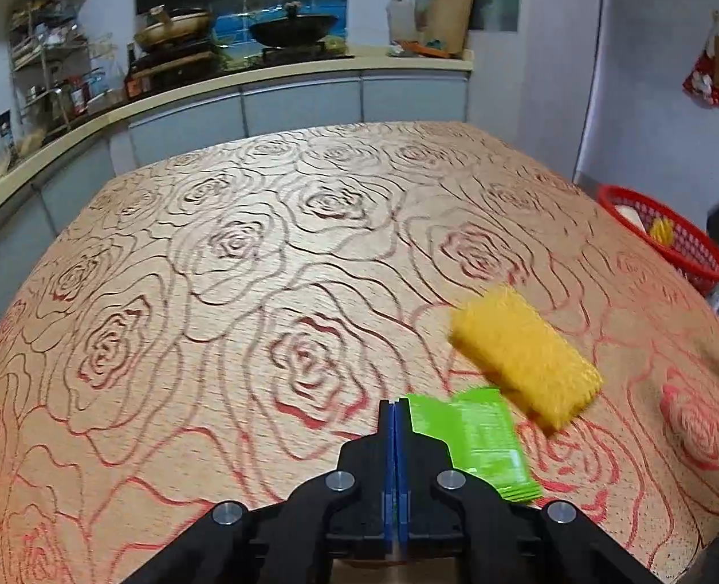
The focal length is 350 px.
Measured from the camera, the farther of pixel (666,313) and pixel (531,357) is pixel (666,313).
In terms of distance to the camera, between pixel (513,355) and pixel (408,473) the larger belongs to pixel (513,355).
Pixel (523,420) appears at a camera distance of 13.7 cm.
